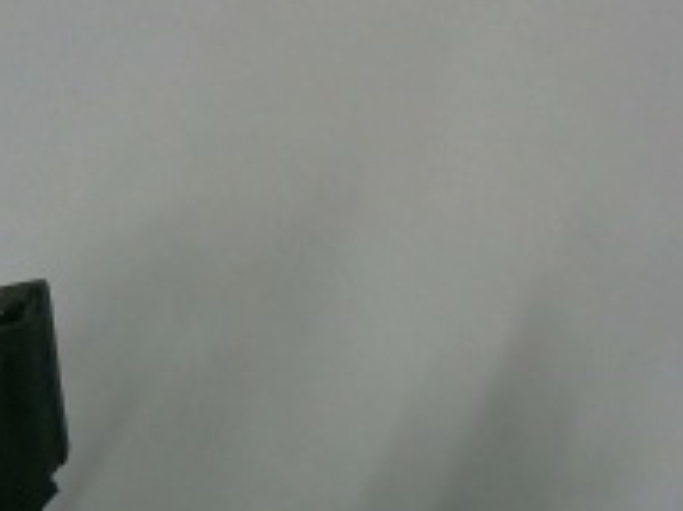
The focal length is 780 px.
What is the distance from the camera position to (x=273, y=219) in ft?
0.64

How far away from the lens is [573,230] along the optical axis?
0.20 metres

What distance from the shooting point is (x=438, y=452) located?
0.558 feet

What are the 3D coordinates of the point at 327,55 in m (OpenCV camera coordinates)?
(-0.004, -0.056, 0.219)

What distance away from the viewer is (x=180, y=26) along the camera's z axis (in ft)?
0.73

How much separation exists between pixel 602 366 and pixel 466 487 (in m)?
0.04

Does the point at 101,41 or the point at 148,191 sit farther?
the point at 101,41

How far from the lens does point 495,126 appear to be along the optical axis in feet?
0.69

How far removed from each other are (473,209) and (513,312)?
0.097ft

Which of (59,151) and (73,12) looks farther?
(73,12)

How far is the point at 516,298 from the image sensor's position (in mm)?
187

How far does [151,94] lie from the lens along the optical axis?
0.21m

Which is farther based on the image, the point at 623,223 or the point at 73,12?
the point at 73,12

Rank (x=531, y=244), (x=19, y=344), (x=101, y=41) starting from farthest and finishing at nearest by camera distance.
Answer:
(x=101, y=41) → (x=531, y=244) → (x=19, y=344)

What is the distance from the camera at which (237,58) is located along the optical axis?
0.22 meters

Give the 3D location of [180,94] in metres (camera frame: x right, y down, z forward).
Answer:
(-0.043, -0.043, 0.212)

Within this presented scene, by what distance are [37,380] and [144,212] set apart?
0.377ft

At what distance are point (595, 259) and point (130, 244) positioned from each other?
4.54 inches

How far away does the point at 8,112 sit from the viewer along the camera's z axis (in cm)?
20.8

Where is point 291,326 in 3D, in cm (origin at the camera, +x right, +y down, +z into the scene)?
(-1.2, 1.7, 18.3)

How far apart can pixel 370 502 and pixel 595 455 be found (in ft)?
0.17

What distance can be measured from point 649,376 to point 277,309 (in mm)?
89

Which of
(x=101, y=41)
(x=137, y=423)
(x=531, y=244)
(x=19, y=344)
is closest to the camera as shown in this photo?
(x=19, y=344)
